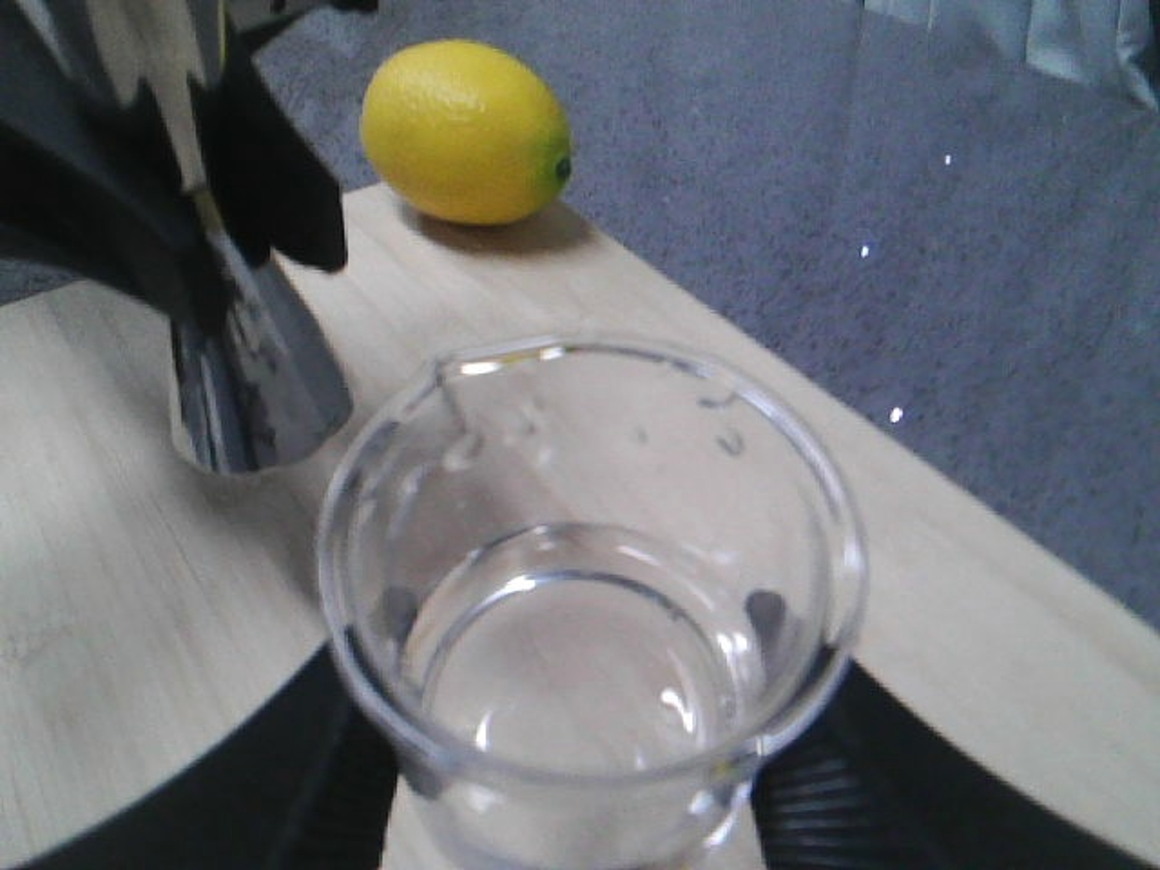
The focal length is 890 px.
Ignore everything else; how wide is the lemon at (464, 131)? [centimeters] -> Approximately 8.0 centimeters.
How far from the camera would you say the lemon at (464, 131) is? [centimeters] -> Approximately 31.3 centimeters.
